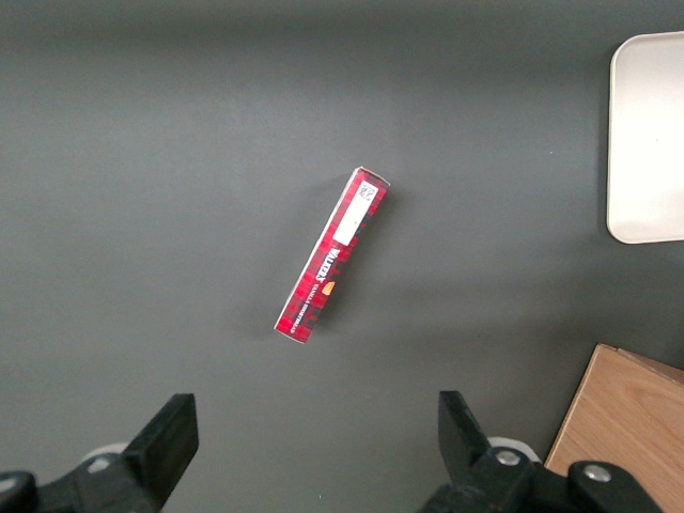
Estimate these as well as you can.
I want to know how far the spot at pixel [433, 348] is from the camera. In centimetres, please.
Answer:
59.5 centimetres
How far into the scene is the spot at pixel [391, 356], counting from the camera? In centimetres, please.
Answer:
59.5 centimetres
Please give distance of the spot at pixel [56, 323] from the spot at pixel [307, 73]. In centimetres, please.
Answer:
48.8 centimetres
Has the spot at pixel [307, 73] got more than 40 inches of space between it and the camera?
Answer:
No
